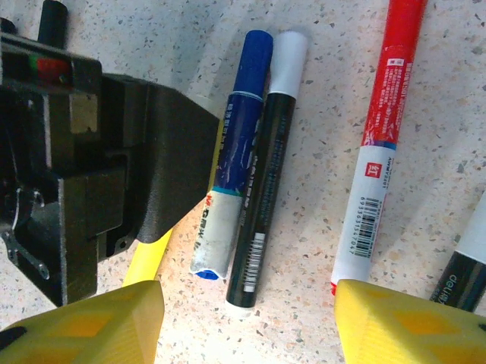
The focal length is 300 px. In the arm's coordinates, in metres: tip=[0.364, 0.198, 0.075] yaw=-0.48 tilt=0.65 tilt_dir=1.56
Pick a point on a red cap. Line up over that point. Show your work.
Red cap: at (406, 23)
Going straight down, the gripper lands at: (287, 265)
Error right in the picture ≈ 0.059 m
Error up in the picture ≈ 0.108 m
Picture right, in the arm's axes = (cos(yaw), sin(yaw)) = (cos(-0.48), sin(-0.48)) = (0.887, -0.462)
Picture up, in the arm's axes = (-sin(yaw), cos(yaw)) = (0.462, 0.887)
Move = error right * picture right + error up * picture up = 0.059 * (0.887, -0.462) + 0.108 * (0.462, 0.887) = (0.102, 0.069) m
Goal = tip + move = (0.364, 0.198) + (0.102, 0.069) = (0.466, 0.267) m
Distance to move = sqrt(0.102^2 + 0.069^2) = 0.123 m
Lined up before moving (within 0.02 m)? 0.123 >= 0.02, so no
